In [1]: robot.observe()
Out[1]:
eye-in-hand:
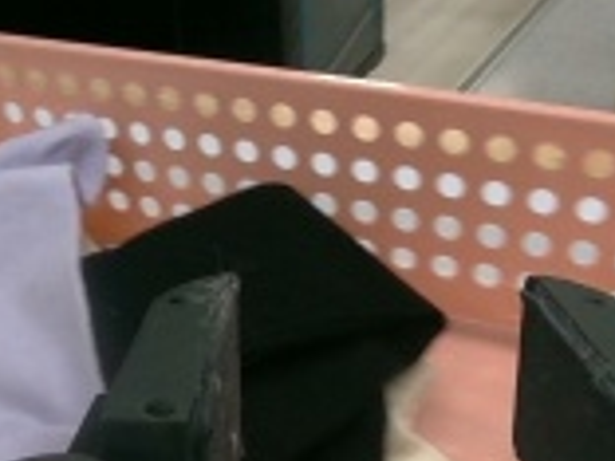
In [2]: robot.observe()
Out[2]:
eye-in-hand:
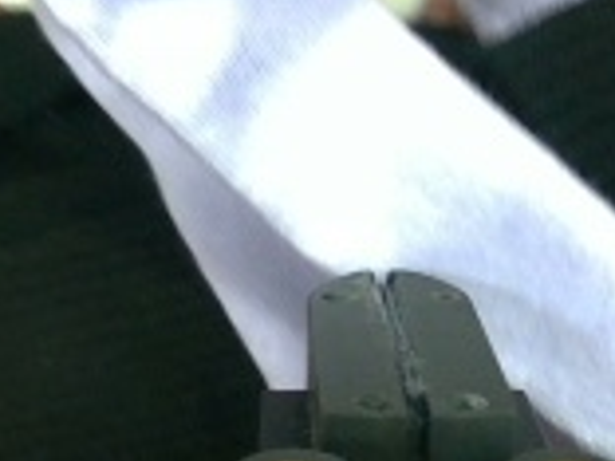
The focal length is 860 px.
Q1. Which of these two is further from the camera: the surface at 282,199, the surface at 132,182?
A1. the surface at 132,182

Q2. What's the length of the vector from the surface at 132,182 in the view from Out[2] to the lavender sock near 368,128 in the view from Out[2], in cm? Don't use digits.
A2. four centimetres

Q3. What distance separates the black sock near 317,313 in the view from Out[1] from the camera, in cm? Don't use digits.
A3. twenty-four centimetres

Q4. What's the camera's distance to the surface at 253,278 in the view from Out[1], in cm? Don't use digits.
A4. twenty-five centimetres

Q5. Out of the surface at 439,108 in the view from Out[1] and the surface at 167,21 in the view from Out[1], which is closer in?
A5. the surface at 439,108 in the view from Out[1]

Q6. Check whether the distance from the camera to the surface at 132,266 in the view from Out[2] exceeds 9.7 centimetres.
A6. yes

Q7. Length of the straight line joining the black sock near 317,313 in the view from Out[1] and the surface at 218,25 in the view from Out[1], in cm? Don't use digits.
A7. one hundred forty-one centimetres

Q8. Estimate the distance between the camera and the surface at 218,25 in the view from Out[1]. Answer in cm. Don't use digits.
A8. one hundred fifty-eight centimetres

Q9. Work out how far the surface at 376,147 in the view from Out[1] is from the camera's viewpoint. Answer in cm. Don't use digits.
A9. twenty-nine centimetres

